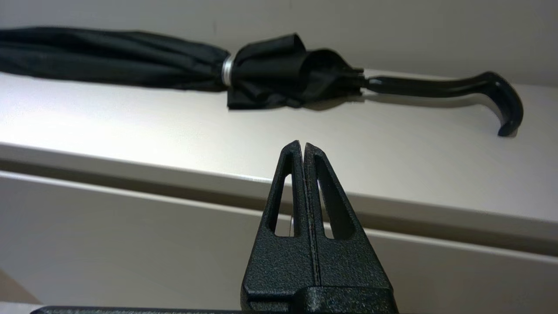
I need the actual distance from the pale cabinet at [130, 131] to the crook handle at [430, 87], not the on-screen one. Around 36.1 centimetres, point to point.
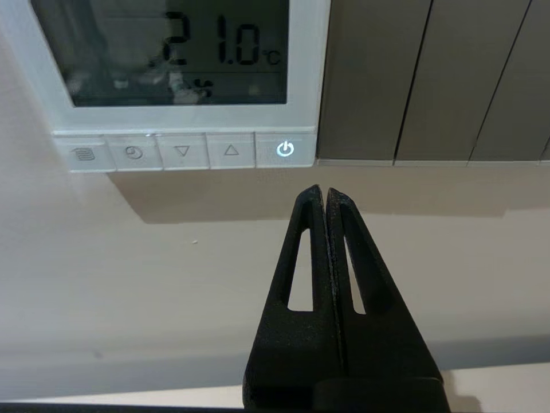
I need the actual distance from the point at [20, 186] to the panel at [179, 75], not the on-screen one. Around 9.5 centimetres, point to point.
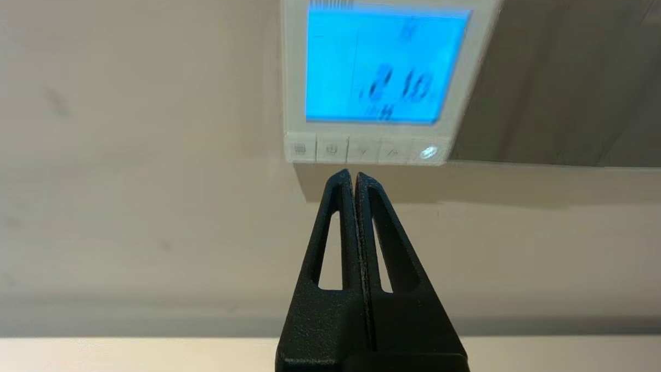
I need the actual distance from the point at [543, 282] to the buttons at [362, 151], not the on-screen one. Around 22.1 centimetres, point to point.
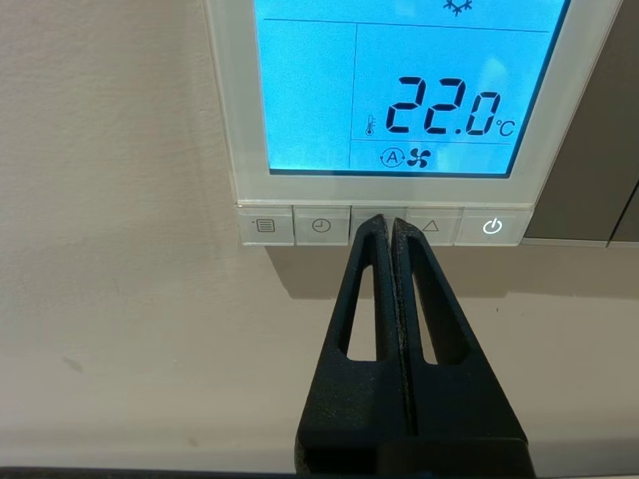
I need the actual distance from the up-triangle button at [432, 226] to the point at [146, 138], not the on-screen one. Around 8.7 centimetres, point to point.
